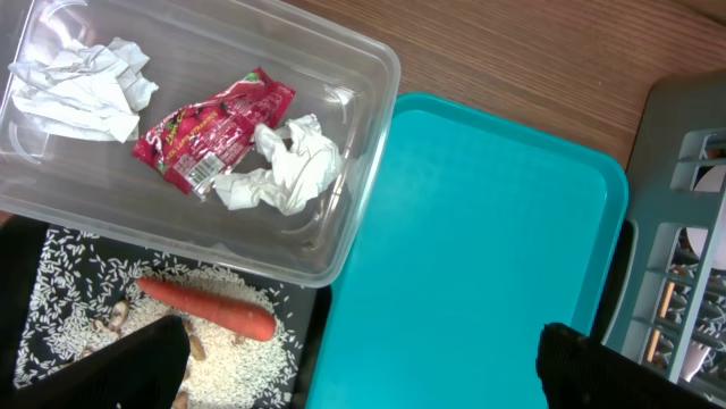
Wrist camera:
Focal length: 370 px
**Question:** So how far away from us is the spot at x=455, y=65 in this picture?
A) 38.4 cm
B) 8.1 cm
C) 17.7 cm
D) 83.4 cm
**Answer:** A) 38.4 cm

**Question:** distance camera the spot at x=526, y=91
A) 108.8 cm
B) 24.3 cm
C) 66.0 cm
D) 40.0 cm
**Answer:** D) 40.0 cm

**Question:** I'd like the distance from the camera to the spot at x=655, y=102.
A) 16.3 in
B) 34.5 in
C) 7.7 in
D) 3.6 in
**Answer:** A) 16.3 in

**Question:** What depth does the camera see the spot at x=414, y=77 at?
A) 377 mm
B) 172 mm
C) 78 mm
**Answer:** A) 377 mm

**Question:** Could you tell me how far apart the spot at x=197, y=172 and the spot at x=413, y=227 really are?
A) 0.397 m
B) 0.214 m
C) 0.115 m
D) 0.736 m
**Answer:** B) 0.214 m

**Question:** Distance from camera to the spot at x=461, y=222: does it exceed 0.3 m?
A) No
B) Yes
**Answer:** B) Yes

